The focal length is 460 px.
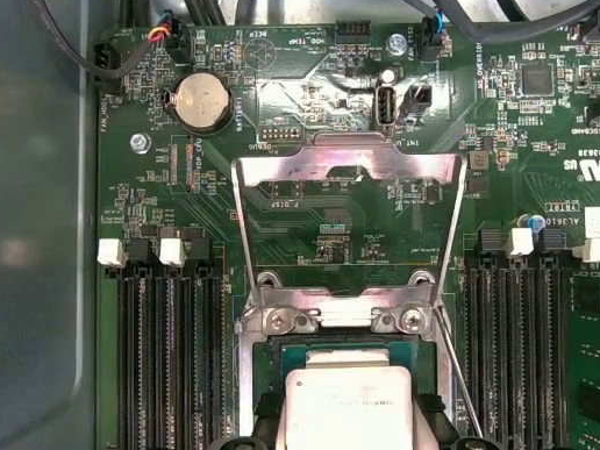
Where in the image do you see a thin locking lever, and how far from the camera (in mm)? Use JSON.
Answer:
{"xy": [458, 373], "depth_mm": 160}

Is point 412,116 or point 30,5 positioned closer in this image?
point 30,5

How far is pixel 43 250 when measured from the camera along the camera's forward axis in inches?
5.71

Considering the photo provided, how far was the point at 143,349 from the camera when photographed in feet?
0.55

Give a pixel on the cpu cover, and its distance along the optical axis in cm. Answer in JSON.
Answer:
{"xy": [348, 164], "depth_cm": 16.6}

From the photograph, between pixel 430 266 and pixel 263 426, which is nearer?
pixel 263 426

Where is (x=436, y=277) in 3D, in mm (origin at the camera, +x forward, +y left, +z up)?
(164, -49, -19)

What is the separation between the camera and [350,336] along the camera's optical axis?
160 mm

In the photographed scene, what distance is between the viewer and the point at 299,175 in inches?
6.63

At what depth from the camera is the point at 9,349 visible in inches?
5.07

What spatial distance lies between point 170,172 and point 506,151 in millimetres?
123

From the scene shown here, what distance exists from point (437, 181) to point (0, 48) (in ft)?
0.46

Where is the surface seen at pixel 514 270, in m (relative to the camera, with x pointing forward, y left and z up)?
(0.157, -0.075, -0.016)

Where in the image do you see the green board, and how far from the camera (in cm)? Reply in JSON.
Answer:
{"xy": [127, 204], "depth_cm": 17.2}

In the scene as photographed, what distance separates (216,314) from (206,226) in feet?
0.10

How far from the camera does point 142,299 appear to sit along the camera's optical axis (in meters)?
0.17

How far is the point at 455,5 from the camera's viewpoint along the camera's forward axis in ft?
0.46

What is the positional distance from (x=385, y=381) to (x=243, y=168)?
0.09m

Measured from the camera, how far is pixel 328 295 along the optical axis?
0.16 metres
